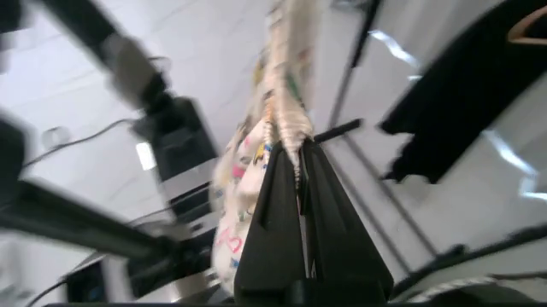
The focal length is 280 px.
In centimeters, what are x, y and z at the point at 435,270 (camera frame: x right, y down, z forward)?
(59.7, 43.0, 99.4)

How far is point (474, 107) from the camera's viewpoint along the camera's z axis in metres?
0.615

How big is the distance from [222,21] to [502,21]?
166.5 cm

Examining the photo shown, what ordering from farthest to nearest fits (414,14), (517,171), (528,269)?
(414,14) > (517,171) > (528,269)

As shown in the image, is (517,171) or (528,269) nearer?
(528,269)

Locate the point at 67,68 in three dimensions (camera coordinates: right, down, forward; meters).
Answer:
(-1.175, -0.486, 1.580)

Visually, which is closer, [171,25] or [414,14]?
[414,14]

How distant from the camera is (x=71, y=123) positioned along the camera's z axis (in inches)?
54.24

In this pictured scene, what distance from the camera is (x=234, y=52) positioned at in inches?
66.36

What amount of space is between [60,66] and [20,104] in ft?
0.994

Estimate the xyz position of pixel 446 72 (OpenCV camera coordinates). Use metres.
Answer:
(0.360, -0.166, 0.563)

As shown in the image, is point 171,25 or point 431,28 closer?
point 431,28

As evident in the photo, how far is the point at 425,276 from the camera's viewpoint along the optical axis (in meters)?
1.036

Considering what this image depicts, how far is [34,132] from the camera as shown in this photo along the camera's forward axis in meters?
1.346

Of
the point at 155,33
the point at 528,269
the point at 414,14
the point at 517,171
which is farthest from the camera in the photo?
the point at 155,33

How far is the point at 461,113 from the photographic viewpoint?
63.1 cm

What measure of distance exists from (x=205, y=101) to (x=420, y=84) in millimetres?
1133

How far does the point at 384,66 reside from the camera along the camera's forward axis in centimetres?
166.1

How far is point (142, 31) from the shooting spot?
177.8 cm

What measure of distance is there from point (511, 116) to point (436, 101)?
3.241ft

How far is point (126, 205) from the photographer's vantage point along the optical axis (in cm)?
115.2

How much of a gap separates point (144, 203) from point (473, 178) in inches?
58.14

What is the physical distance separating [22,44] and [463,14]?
2458 millimetres
